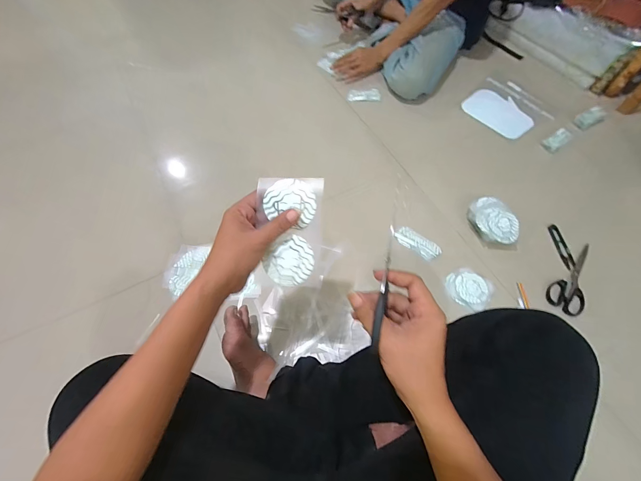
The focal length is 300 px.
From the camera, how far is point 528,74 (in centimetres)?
103.0

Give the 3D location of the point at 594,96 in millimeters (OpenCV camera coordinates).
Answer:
(893, -469, 983)

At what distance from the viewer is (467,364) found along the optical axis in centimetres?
38.9

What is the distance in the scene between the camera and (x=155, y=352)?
31.9 centimetres

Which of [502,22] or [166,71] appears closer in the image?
[502,22]

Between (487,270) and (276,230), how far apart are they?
0.57 m

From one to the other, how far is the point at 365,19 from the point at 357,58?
0.29 meters

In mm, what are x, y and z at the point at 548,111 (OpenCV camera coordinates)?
(706, -398, 933)

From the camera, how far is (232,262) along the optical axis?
0.35m

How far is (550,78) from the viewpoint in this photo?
101.4 centimetres

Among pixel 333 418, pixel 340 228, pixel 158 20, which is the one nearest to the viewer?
pixel 333 418

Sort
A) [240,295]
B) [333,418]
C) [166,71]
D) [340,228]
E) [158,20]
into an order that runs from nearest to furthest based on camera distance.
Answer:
[333,418], [240,295], [340,228], [158,20], [166,71]

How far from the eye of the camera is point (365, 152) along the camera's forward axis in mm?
875

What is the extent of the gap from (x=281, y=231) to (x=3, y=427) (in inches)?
54.80

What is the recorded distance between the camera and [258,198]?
39.8cm

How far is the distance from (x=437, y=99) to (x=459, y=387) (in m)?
0.86

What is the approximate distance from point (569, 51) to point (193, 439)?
1488mm

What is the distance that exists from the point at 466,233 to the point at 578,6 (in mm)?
977

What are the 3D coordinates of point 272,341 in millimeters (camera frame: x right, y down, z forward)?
(-97, 203, 608)

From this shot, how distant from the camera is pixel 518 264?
71.1 centimetres

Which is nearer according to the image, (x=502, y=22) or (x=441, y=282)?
(x=441, y=282)

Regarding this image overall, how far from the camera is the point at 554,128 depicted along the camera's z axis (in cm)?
89.7

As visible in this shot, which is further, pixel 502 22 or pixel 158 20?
pixel 158 20
